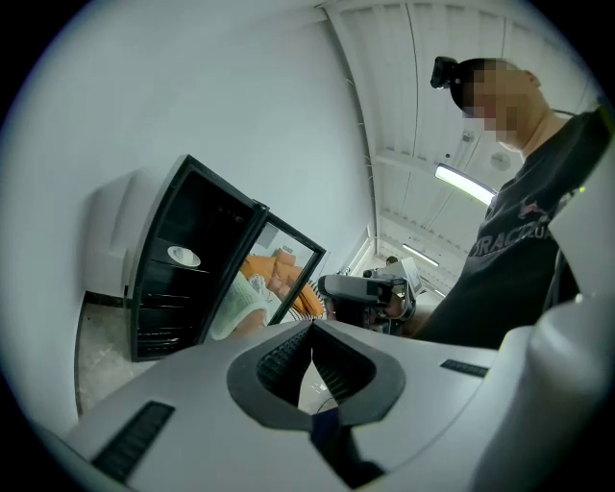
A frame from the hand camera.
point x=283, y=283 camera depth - 73.1 cm
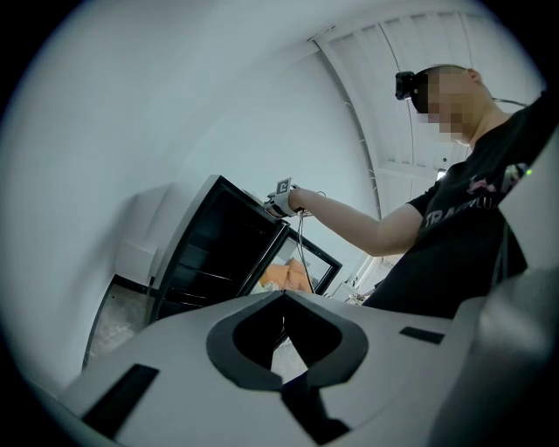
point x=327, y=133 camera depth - 120.7 cm
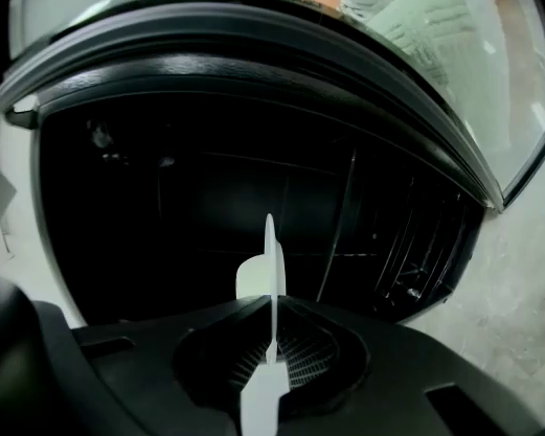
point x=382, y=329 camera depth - 5.2 cm
